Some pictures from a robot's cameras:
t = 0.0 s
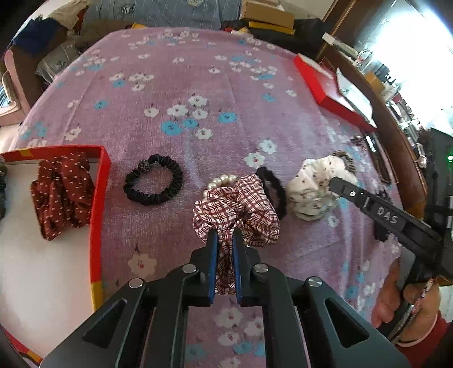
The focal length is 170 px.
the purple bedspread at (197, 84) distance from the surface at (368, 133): 47.1 centimetres
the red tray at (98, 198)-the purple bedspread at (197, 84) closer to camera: The red tray
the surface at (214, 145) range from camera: 20.3 centimetres
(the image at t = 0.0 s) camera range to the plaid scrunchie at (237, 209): 13.1 centimetres
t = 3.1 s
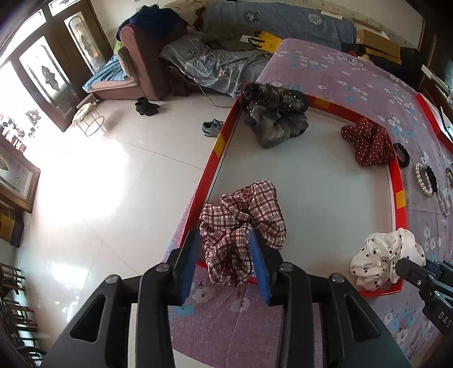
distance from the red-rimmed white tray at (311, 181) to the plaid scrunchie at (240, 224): 10.6 centimetres
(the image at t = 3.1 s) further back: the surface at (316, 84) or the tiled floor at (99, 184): The tiled floor at (99, 184)
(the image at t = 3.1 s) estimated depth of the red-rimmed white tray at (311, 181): 19.0 centimetres
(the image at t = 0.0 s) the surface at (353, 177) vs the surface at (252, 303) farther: The surface at (353, 177)
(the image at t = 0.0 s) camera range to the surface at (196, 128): 20.6 centimetres
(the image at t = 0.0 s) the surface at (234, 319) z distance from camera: 13.4 centimetres
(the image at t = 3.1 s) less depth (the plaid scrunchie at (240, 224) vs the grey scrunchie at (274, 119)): The plaid scrunchie
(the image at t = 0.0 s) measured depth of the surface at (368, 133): 35.6 centimetres
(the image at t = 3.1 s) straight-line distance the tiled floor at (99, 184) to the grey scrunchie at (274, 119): 156.5 centimetres
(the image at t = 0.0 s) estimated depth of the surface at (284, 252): 17.5 centimetres
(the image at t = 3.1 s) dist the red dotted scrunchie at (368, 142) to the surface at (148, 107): 174.0 centimetres
